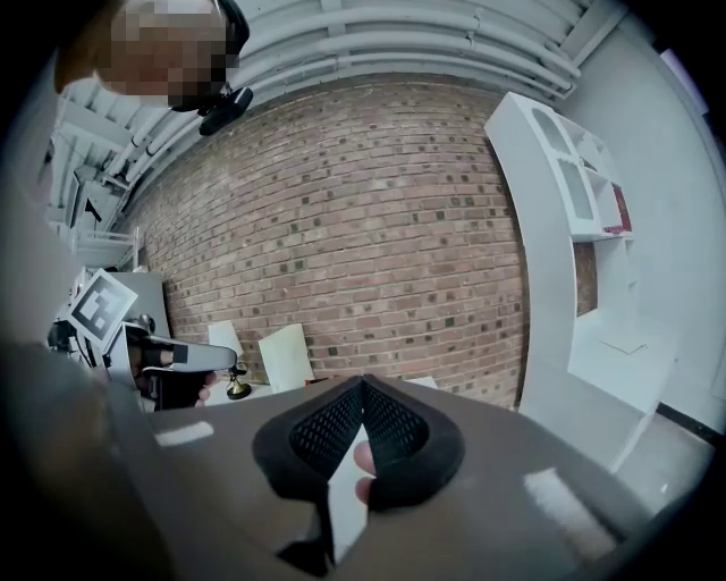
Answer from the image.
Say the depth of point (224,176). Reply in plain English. Its depth is about 74.0 cm.
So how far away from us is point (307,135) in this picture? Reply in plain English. I'd estimate 69.7 cm.
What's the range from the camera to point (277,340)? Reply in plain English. I'd say 53.4 cm.
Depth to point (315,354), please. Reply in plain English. I'd estimate 75.0 cm.
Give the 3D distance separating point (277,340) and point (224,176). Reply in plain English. The distance is about 102.5 cm.
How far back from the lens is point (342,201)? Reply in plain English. Looks like 70.4 cm.
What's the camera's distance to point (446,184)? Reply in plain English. About 66.6 cm from the camera.
